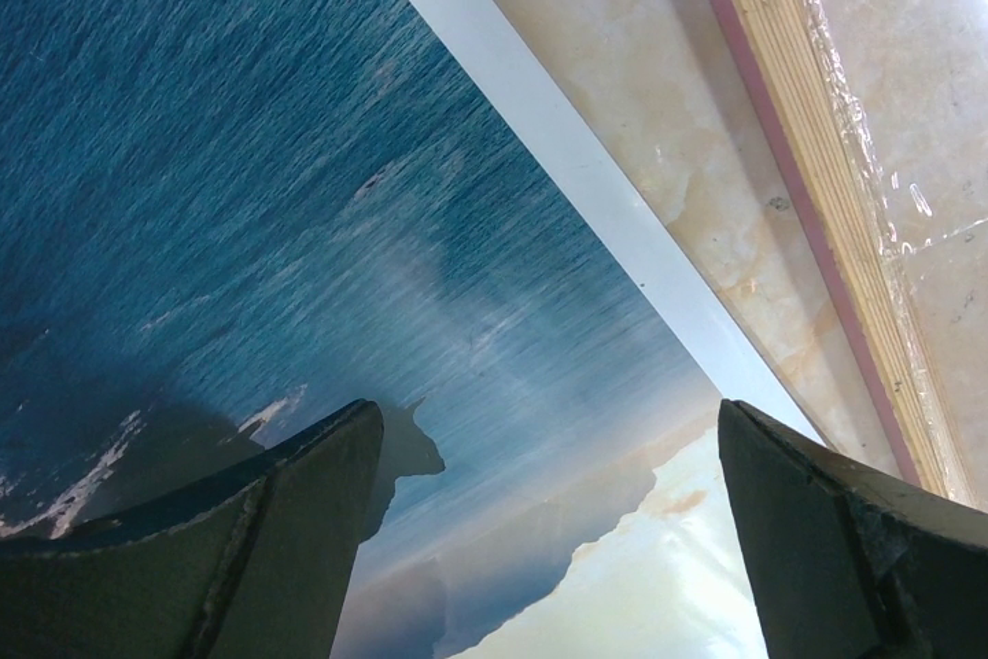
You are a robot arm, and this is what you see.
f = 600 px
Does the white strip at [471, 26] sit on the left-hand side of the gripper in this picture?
yep

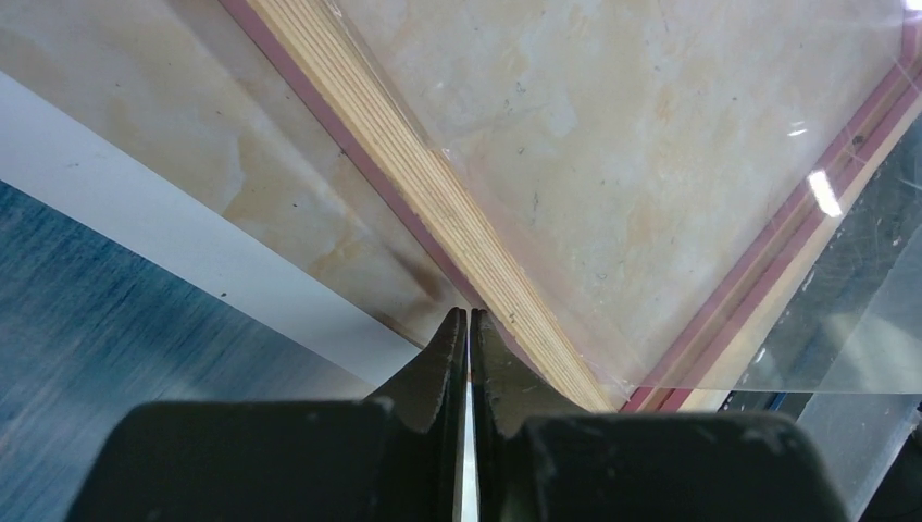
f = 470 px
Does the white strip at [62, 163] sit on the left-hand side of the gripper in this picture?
yep

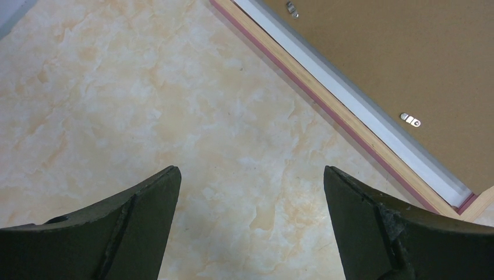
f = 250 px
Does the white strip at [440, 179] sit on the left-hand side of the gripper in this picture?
nope

